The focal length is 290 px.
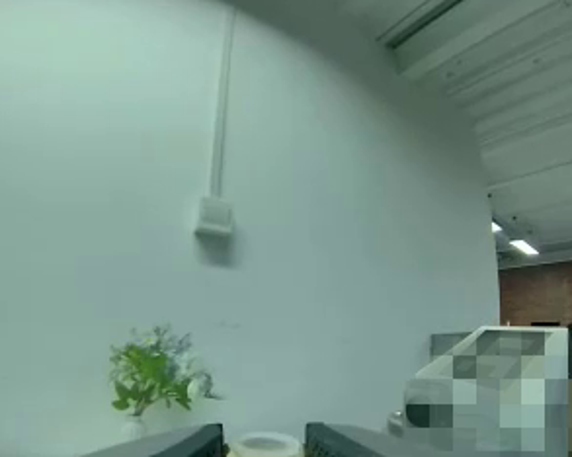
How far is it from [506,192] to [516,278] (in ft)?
9.525

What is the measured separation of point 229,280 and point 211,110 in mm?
520

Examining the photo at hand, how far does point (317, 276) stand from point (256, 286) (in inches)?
8.66

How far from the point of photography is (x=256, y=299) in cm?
78.6

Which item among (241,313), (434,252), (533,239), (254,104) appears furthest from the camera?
(533,239)

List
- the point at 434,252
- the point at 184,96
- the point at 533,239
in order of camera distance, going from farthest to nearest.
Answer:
the point at 533,239, the point at 434,252, the point at 184,96

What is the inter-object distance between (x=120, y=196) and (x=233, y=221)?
0.998ft

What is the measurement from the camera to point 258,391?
0.709m

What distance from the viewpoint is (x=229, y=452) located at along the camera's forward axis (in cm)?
8.6

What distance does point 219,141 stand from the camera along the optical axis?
85.9 centimetres

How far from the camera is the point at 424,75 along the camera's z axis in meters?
1.715

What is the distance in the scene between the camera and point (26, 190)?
0.542 meters

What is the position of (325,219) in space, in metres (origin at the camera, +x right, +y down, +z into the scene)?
(0.132, -0.031, 1.006)

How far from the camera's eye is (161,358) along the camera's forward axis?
474mm

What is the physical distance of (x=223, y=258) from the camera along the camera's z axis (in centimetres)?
76.5

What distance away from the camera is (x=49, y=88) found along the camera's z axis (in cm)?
62.5

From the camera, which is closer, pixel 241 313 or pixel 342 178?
pixel 241 313

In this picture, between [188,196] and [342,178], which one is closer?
[188,196]

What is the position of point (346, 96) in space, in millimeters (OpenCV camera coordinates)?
(269, -588, 1289)

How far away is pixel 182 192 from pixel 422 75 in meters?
1.676

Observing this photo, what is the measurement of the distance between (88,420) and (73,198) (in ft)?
1.679

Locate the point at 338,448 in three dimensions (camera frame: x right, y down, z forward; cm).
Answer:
(1.8, 6.9, 7.7)

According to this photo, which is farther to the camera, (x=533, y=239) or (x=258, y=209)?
(x=533, y=239)
